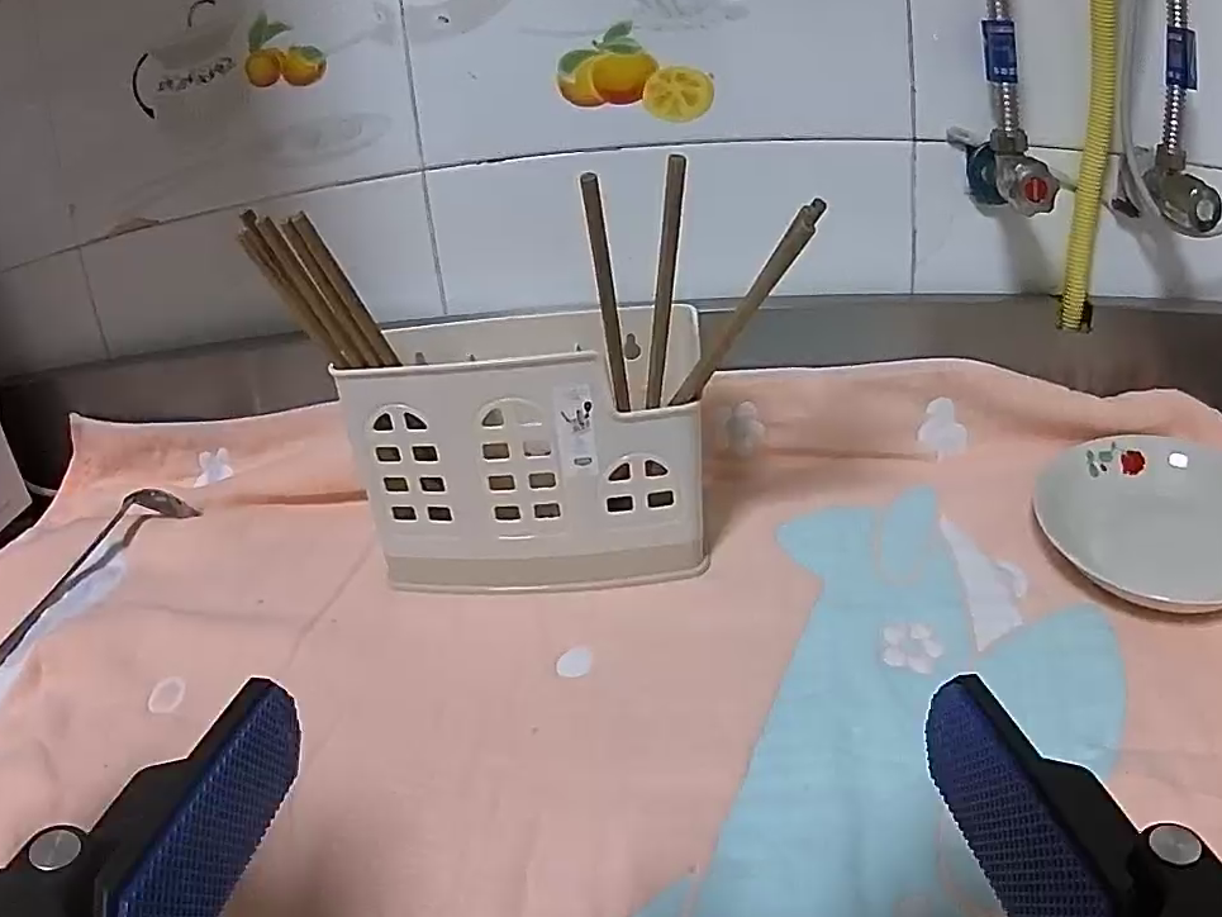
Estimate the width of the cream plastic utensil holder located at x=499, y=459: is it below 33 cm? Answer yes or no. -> Yes
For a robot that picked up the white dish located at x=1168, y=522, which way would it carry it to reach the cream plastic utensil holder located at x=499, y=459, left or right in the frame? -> Left
